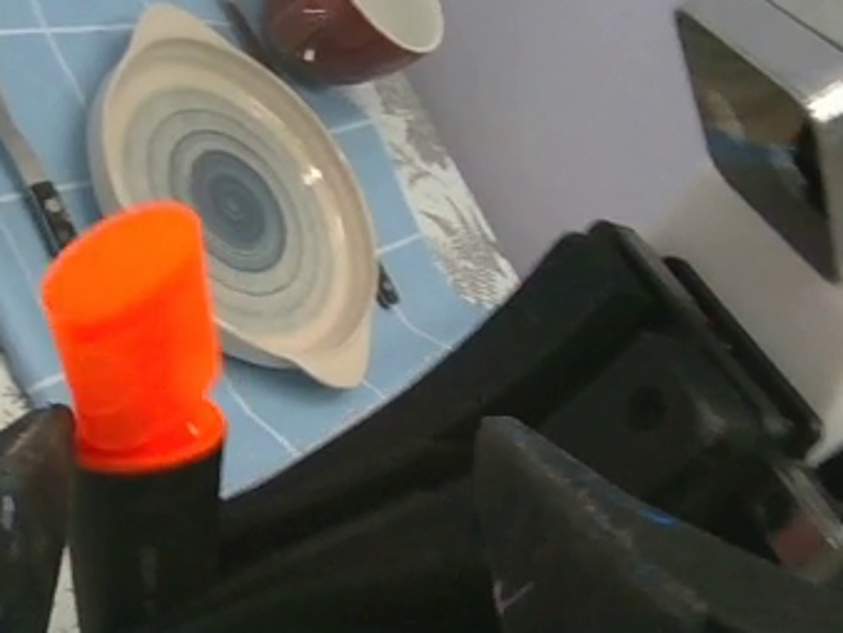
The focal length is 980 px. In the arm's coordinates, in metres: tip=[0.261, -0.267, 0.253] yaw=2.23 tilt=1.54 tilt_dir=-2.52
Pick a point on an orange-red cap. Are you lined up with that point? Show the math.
Orange-red cap: at (128, 295)
Spot straight below the gripper: (201, 474)
Error right in the image ≈ -0.030 m
Error up in the image ≈ 0.010 m
Image right, in the arm's axes = (cos(yaw), sin(yaw)) = (cos(2.23), sin(2.23)) = (-0.612, 0.790)
Image up, in the arm's axes = (-sin(yaw), cos(yaw)) = (-0.790, -0.612)
Move = error right × image right + error up × image up = -0.030 × (-0.612, 0.790) + 0.010 × (-0.790, -0.612) = (0.010, -0.030) m
Target = tip + move = (0.261, -0.267) + (0.010, -0.030) = (0.271, -0.297) m
Length of the move = √(0.010² + (-0.030)²) = 0.032 m
Lined up (within 0.02 m)? 0.032 ≥ 0.02, so no
